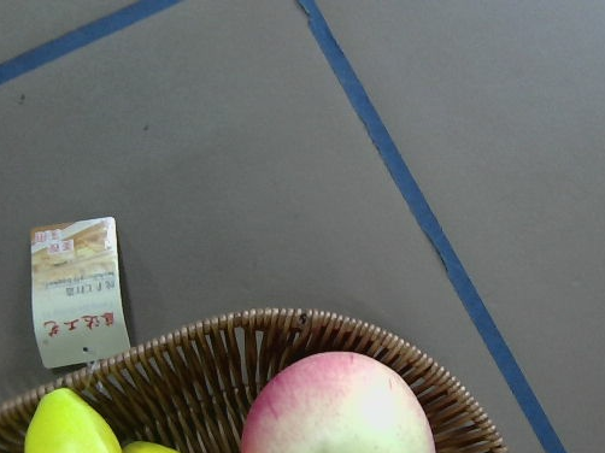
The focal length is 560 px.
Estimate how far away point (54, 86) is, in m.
0.29
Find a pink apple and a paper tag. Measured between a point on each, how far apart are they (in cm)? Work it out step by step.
Pink apple: pixel (336, 421), depth ≈ 20.5 cm
Paper tag: pixel (78, 322), depth ≈ 26.9 cm
Difference in the image plane ≈ 12.7 cm
Depth difference = 26.9 - 20.5 = 6.4 cm
Total distance = √(difference in the image plane² + depth difference²) = √(12.7² + 6.4²) = 14.2 cm
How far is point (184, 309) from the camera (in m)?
0.28
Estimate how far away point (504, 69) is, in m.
0.31
